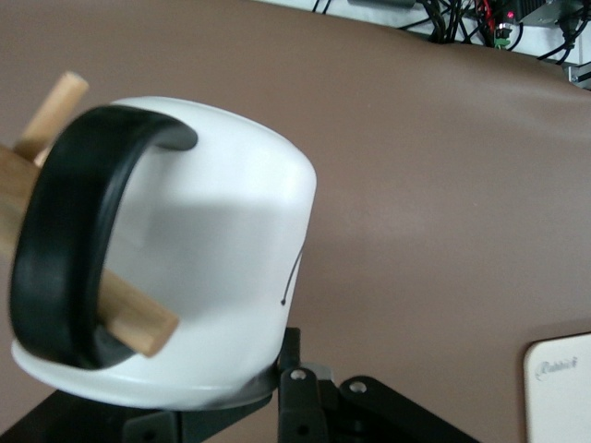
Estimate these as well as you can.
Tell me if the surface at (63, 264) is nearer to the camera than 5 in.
Yep.
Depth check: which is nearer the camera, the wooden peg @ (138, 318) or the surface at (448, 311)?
That would be the wooden peg @ (138, 318).
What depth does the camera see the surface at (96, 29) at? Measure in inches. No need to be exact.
The camera is 15 in from the surface at (96, 29).
